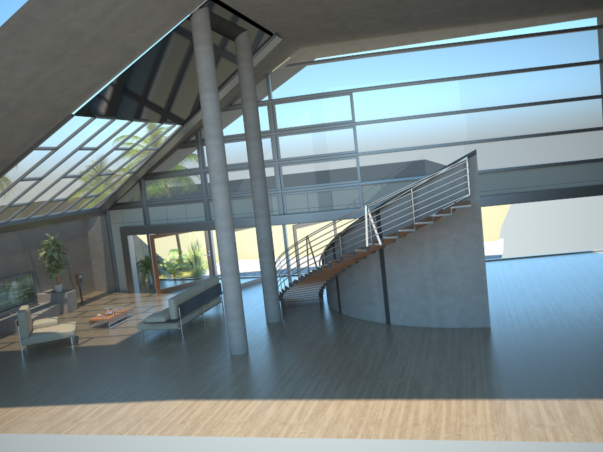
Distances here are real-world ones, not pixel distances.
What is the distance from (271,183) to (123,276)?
6.67 m

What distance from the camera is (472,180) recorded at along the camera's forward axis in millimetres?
11766

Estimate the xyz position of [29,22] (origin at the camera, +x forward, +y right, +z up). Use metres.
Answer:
(8.83, -4.05, 3.03)

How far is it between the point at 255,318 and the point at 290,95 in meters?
6.86

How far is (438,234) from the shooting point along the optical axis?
12.1 metres

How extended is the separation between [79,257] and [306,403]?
45.8 ft

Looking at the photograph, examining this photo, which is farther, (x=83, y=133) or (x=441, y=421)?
(x=83, y=133)

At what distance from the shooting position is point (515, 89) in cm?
1672

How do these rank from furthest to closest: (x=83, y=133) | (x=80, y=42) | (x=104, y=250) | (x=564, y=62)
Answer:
(x=104, y=250)
(x=564, y=62)
(x=83, y=133)
(x=80, y=42)

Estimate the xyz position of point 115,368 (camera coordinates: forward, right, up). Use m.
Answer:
(12.12, -3.76, -2.88)

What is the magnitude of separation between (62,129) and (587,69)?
13947 millimetres

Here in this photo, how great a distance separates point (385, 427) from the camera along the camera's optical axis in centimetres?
813

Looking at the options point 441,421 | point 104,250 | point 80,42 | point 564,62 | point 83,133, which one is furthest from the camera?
point 104,250

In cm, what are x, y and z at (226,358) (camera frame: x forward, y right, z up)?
(1197, -151, -266)

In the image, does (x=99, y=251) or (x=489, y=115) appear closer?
(x=489, y=115)

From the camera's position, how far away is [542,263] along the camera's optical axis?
1786 centimetres

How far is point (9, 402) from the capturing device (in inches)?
426

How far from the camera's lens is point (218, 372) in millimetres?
11173

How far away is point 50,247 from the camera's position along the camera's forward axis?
18.1m

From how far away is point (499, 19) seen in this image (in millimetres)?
16015

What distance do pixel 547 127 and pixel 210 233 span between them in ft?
34.9

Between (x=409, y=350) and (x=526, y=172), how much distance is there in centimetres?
823

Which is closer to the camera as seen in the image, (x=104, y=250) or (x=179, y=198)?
(x=179, y=198)
